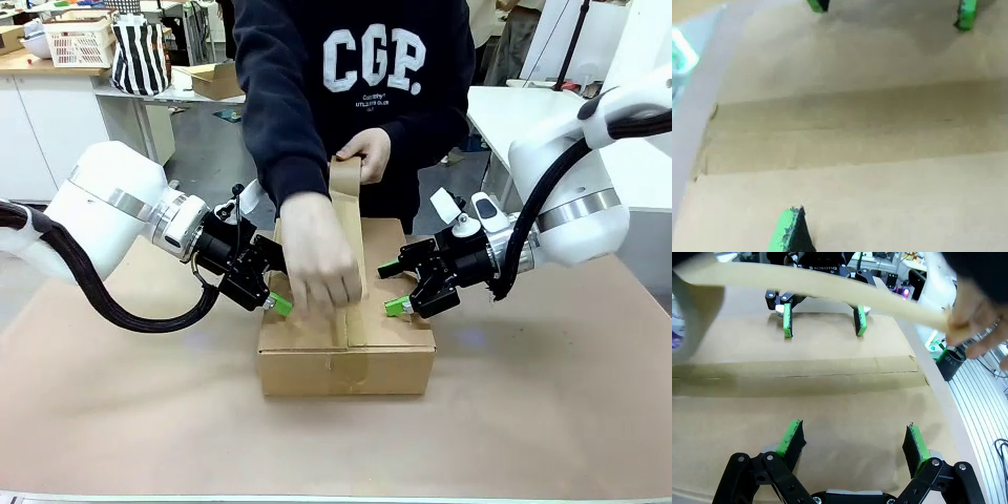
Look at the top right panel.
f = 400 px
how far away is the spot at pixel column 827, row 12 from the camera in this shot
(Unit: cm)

Around 26.2 centimetres.

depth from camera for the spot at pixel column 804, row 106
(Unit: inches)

The spot at pixel column 804, row 106 sits about 8.3 inches away.

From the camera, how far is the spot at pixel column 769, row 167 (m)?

It's roughly 0.189 metres from the lens.

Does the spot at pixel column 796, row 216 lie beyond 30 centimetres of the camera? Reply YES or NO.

NO

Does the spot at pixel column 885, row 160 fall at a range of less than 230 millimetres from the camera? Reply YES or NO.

YES

